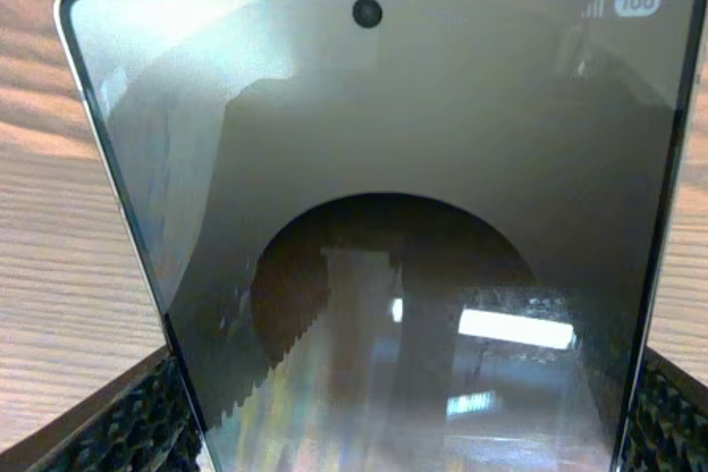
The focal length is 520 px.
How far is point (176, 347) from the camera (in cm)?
9.2
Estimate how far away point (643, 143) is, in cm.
7.4
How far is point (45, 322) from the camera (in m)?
0.183
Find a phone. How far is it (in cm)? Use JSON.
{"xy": [392, 129], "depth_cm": 7.5}
